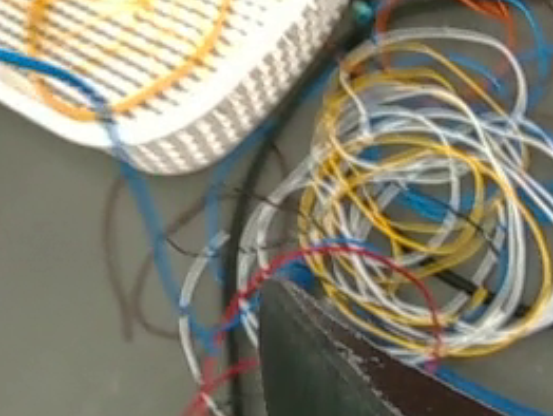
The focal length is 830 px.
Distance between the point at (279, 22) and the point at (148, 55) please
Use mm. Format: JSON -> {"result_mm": 146}
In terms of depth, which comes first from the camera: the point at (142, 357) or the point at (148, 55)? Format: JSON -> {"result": "point at (142, 357)"}
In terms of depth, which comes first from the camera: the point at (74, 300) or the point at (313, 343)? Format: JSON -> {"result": "point at (313, 343)"}
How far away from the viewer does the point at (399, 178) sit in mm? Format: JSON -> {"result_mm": 456}
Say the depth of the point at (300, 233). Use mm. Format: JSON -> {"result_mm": 462}
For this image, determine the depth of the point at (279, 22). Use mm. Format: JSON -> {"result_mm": 429}
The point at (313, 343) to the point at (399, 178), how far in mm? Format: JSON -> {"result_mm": 347}
